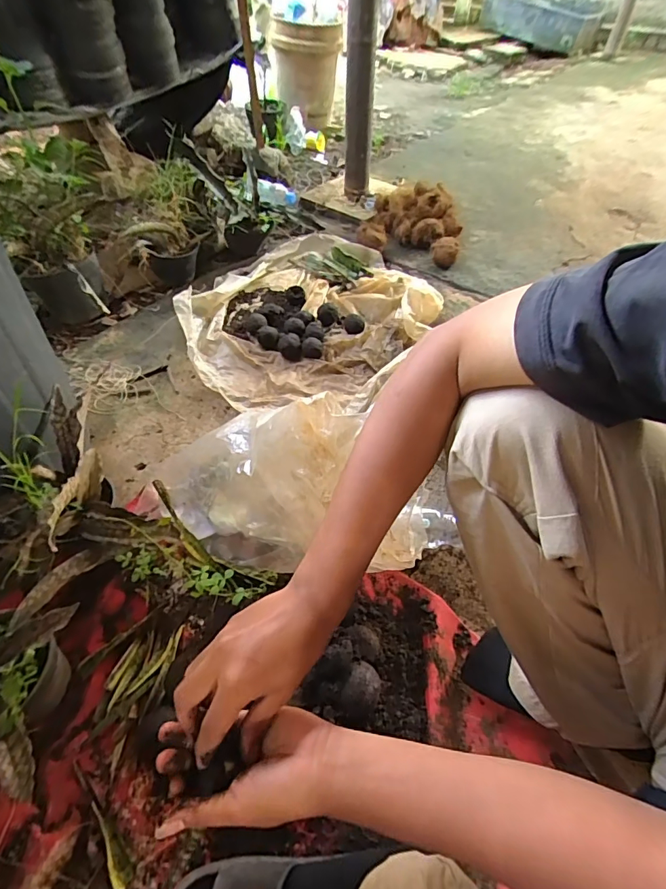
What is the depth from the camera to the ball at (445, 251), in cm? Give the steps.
Edges: (444, 236), (444, 270)
Physical size across the view ≈ 9.6 cm
Size in pixels = 270 - 236 = 34 px
Focal length ≈ 440 px
Distance = focal length * physical size / size in pixels = 440 * 9.6 / 34 = 124.2 cm
